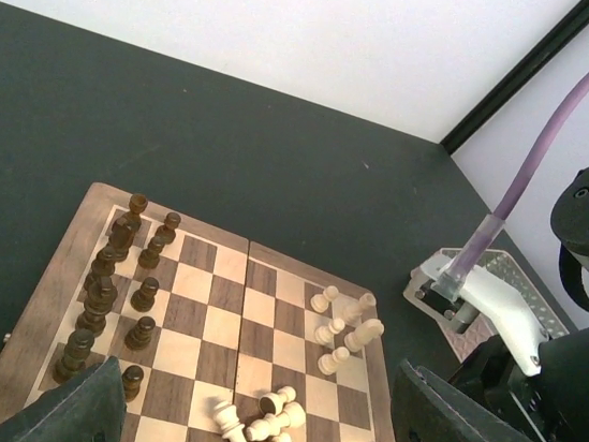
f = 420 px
Forward distance along the approach axis, fingertips to the board near <232, 313> in centimetres?
Something like 20.0 cm.

how far left-right is the board near <232, 313> relative to the hand
(in centimetres)
Roughly 2.3 cm left for the board near <232, 313>.

